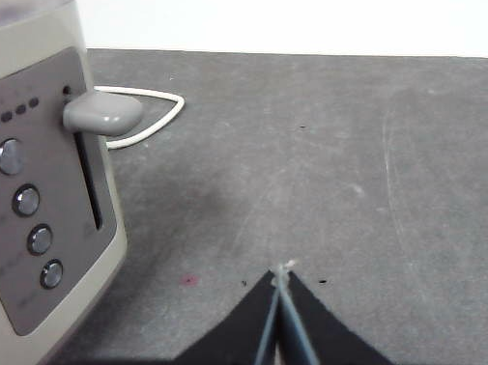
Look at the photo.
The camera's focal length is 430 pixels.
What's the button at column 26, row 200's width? Just about 1.1 cm.
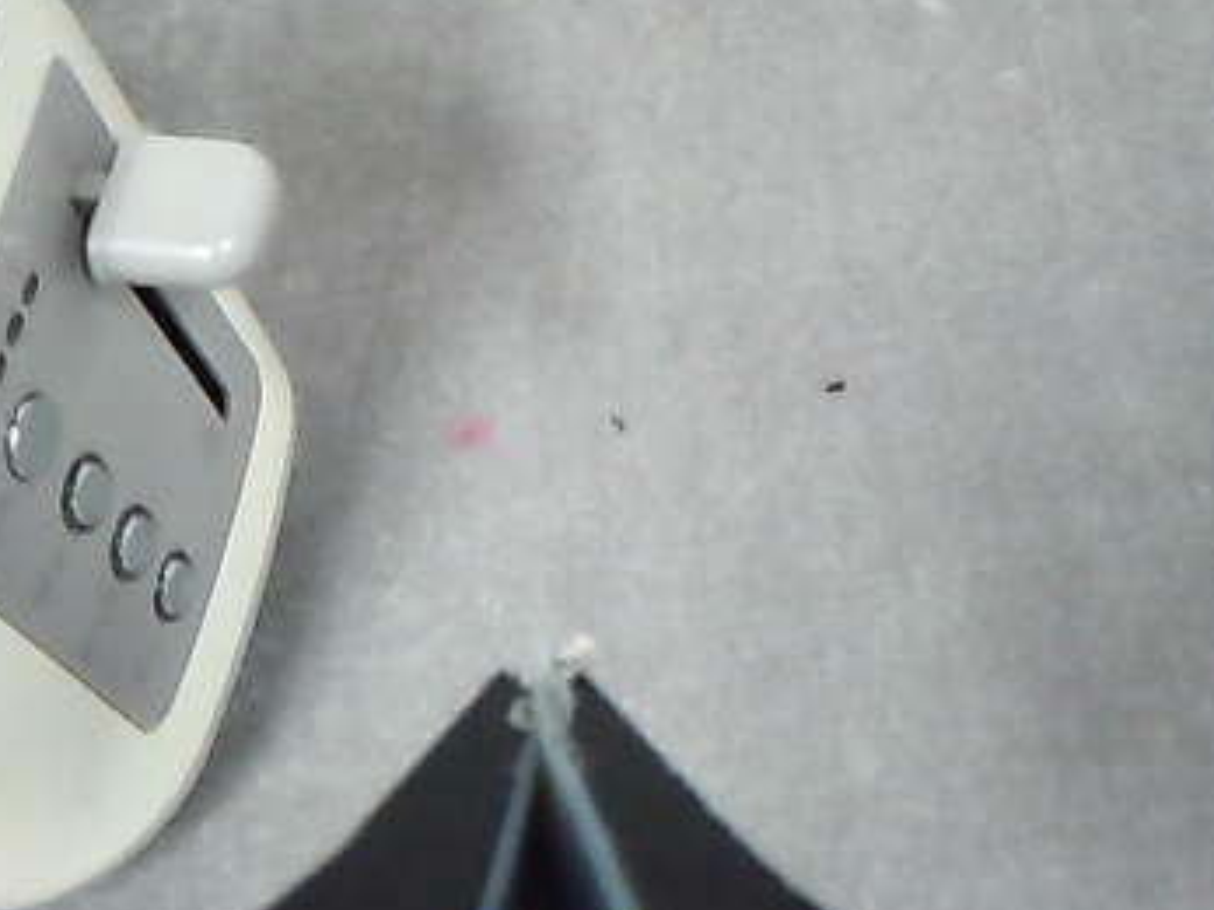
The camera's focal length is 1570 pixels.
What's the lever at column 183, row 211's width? Just about 2.9 cm.
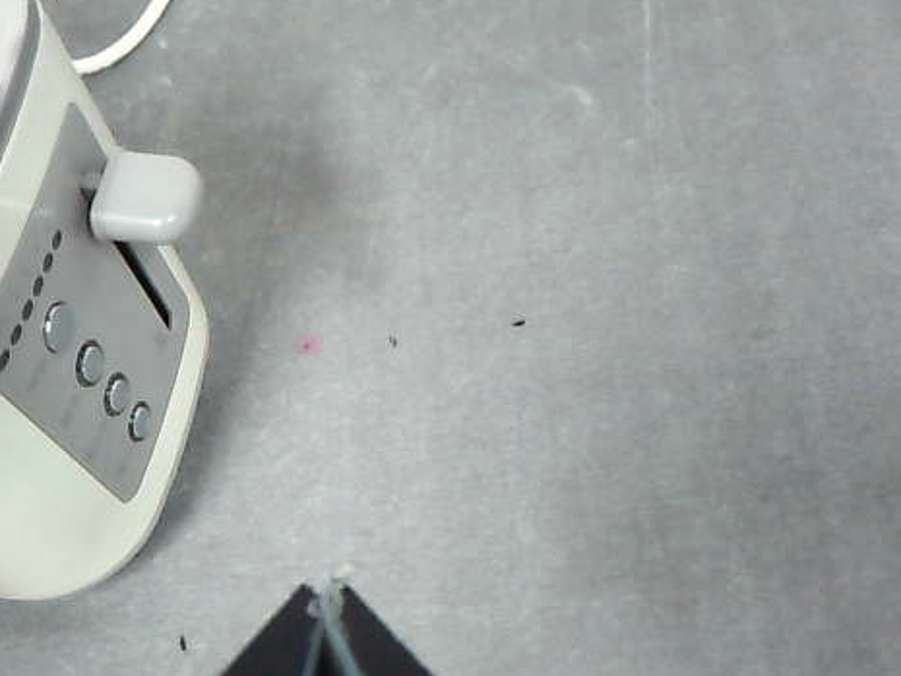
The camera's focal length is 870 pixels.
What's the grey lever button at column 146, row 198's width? Just about 2.9 cm.
